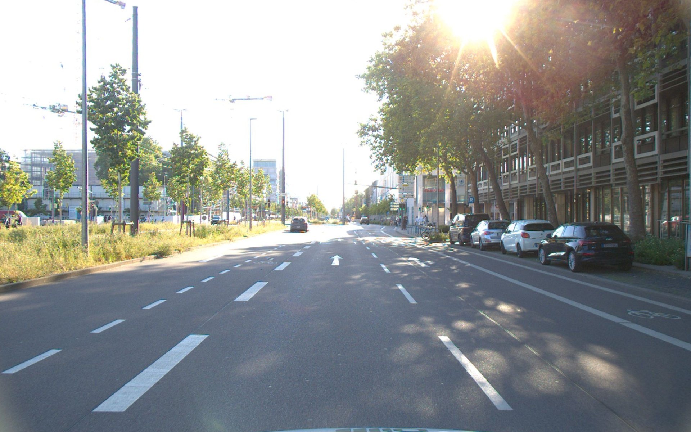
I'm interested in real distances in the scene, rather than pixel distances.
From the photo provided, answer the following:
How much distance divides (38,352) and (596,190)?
38.1 metres

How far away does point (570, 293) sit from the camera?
12.3m

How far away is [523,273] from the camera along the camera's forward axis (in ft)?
54.4

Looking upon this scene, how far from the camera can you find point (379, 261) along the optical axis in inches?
782

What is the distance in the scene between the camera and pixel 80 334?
23.7 feet

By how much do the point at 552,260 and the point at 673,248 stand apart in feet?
13.5

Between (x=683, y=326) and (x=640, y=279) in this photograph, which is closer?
(x=683, y=326)

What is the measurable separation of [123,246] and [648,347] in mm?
14790

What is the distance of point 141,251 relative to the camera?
18286 millimetres

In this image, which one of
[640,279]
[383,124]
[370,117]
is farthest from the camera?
[370,117]

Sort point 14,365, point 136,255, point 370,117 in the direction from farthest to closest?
point 370,117, point 136,255, point 14,365

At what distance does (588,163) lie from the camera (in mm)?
37171

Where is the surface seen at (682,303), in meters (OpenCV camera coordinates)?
(6.34, 1.66, 11.09)

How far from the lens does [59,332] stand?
7256 mm

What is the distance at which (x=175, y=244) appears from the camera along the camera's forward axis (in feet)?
68.3

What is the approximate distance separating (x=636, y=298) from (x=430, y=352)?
6965 mm

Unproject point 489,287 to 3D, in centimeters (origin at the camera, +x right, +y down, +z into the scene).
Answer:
(309, 160, 1298)

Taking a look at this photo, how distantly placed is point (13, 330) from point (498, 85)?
28.7 m

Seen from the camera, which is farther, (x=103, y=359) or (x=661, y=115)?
(x=661, y=115)

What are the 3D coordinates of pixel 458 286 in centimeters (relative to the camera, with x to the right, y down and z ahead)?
(243, 159, 1315)

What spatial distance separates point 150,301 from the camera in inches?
394

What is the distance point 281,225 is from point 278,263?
48029mm

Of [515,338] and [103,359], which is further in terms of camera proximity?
[515,338]
